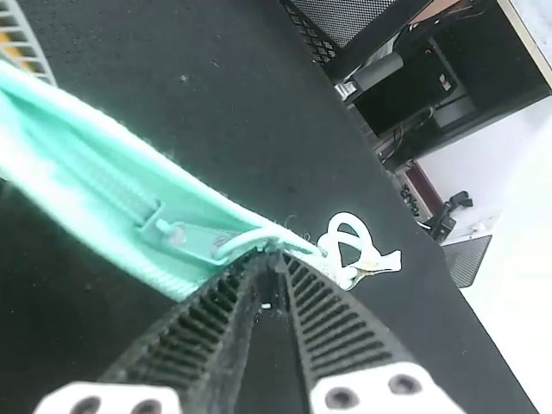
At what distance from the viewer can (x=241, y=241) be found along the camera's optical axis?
0.135 metres

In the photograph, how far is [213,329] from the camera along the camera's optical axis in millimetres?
100

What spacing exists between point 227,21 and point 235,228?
0.273 meters

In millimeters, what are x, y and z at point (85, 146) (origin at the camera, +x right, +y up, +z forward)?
(-54, 16, 115)

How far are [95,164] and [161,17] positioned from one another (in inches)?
9.22

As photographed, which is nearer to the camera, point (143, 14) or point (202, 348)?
point (202, 348)

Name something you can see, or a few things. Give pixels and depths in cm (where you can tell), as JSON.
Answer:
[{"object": "white pull cord", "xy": [352, 249]}, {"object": "zipper slider", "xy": [177, 232], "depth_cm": 13.1}]

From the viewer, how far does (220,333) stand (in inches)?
3.90

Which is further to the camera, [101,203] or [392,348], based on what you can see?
[101,203]

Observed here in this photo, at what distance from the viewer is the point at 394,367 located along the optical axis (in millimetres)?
80

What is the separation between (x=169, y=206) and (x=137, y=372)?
5.7 centimetres

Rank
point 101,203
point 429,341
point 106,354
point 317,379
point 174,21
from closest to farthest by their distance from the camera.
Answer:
point 317,379
point 101,203
point 106,354
point 174,21
point 429,341

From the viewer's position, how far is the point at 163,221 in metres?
0.129

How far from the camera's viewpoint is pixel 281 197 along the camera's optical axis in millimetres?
351

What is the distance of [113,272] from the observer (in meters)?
0.246

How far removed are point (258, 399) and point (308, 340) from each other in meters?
0.235

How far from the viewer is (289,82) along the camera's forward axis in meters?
0.389

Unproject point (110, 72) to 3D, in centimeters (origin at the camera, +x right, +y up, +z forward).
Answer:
(-11.1, 8.9, 27.1)
